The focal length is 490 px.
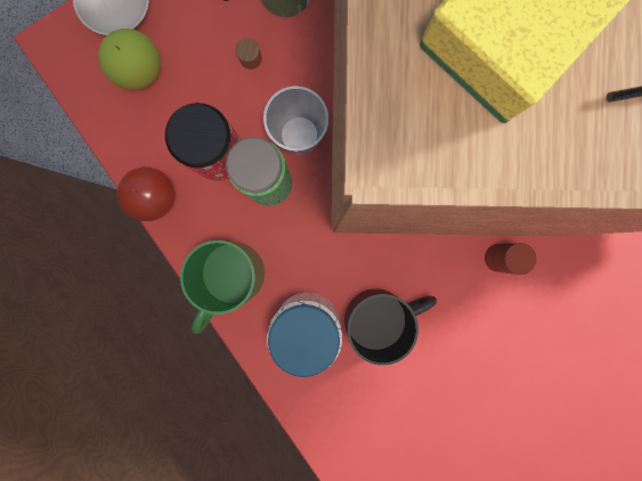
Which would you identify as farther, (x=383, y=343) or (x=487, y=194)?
(x=383, y=343)

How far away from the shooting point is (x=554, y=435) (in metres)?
0.655

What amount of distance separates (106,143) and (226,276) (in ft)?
0.787

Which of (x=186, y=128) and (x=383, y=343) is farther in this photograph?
(x=383, y=343)

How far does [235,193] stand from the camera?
26.11 inches

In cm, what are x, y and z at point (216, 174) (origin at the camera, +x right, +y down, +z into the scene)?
(-13.0, -8.2, 61.5)

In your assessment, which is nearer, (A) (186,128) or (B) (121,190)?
(A) (186,128)

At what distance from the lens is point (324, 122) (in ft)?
1.938

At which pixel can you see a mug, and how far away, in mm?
[383, 325], 655 mm

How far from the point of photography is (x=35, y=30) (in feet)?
2.193

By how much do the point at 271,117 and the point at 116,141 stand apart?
223mm

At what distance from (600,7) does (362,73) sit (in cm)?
10.6

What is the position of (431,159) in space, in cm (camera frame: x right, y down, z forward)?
(5.4, -4.0, 24.0)

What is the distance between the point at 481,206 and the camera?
244 millimetres

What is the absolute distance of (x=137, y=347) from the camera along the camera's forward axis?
931 millimetres

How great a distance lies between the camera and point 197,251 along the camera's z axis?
57.7 centimetres

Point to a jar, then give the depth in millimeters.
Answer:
(259, 171), 513 millimeters

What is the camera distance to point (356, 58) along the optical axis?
24.1 cm

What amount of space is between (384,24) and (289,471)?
122.7cm

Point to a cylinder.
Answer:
(249, 54)
